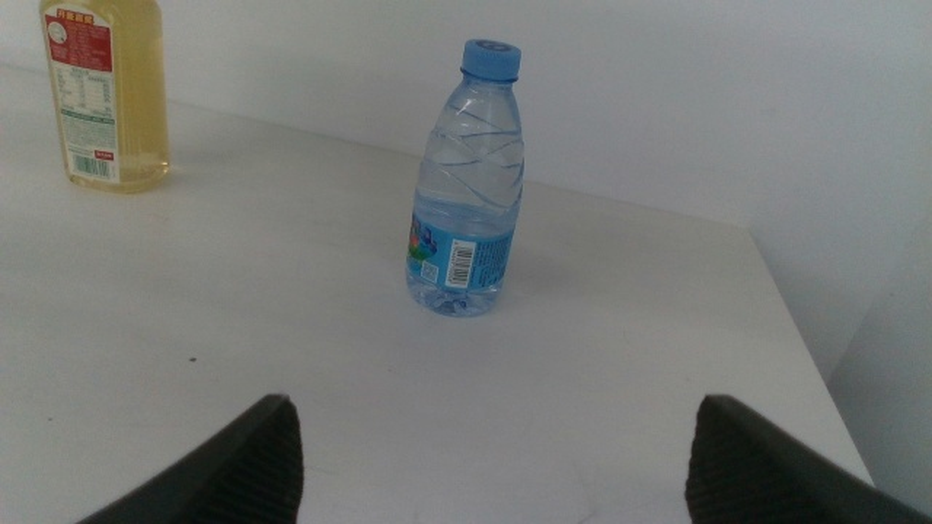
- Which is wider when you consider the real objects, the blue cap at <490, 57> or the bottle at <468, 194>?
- The bottle.
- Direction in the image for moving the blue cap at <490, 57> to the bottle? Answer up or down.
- Down.
